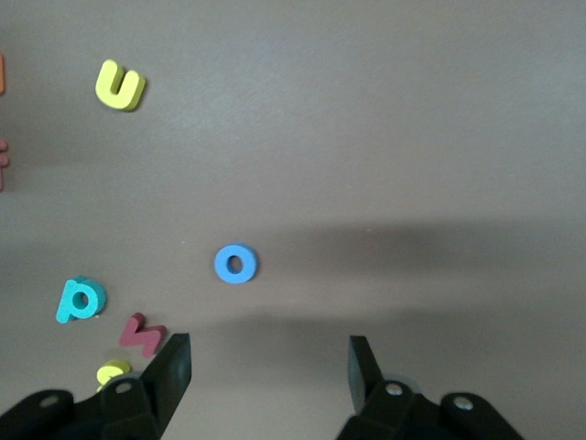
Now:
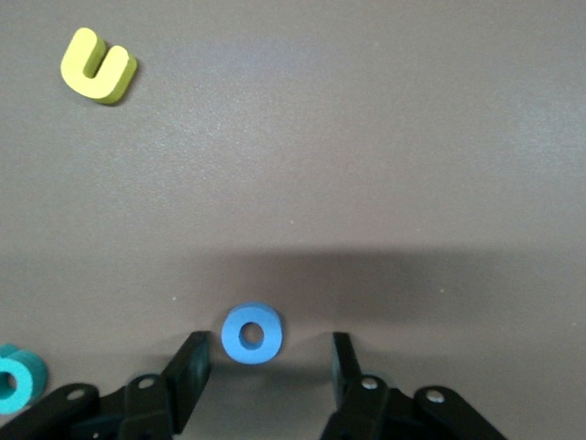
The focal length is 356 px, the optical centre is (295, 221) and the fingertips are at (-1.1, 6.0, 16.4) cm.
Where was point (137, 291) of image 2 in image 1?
[158, 239]
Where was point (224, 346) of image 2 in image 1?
[216, 271]
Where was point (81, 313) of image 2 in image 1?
[123, 254]
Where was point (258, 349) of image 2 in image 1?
[239, 273]
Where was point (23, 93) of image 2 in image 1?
[72, 107]
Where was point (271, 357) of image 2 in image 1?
[248, 279]
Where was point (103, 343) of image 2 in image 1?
[139, 273]
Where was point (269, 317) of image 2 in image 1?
[246, 252]
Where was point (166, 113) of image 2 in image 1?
[168, 114]
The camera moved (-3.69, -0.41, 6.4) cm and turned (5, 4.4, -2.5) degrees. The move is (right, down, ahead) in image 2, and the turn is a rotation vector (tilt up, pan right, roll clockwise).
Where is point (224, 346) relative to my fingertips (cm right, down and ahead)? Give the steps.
Match in image 1: (216, 271)
Lens distortion: small
Corrected for the turn = (216, 271) rotated by (-5, -4.4, 2.5) degrees = (182, 300)
Shift in y = 300 - 346 = -46 px
Pixels from centre = 300 - 221 = 79 px
Depth = (focal length * move down - pixels from centre * move ahead) / shift = (356 * (-0.41) - 79 * 6.4) / (-46) = (-145.96 - 505.6) / (-46) = -651.56 / (-46) = 14.2 cm
Right of the camera = (x - centre x) * depth / focal length = (224 - 295) * 14.2 / 356 = -2.8 cm
Down from the camera = (y - centre y) * depth / focal length = (346 - 221) * 14.2 / 356 = 5.0 cm
Offset = (right, down, depth) - fingertips = (-2.8, 5.0, 14.2) - (-1.1, 6.0, 16.4) = (-1.7, -1.0, -2.2) cm
Is that point where the fingertips would close? maybe
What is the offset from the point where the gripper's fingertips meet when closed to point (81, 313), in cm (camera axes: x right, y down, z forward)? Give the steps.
Match in image 1: (123, 254)
Lens distortion: small
Corrected for the turn = (123, 254) rotated by (-5, -4.4, 2.5) degrees = (84, 279)
Shift in y = 279 - 313 = -34 px
Pixels from centre = 279 - 221 = 58 px
Depth = (focal length * move down - pixels from centre * move ahead) / shift = (356 * (-0.41) - 58 * 6.4) / (-34) = (-145.96 - 371.2) / (-34) = -517.16 / (-34) = 15.2 cm
Right of the camera ≈ -9.3 cm
Down from the camera ≈ 4.0 cm
Offset = (right, down, depth) - fingertips = (-9.3, 4.0, 15.2) - (-1.1, 6.0, 16.4) = (-8.2, -2.0, -1.2) cm
Is that point where the fingertips would close? no
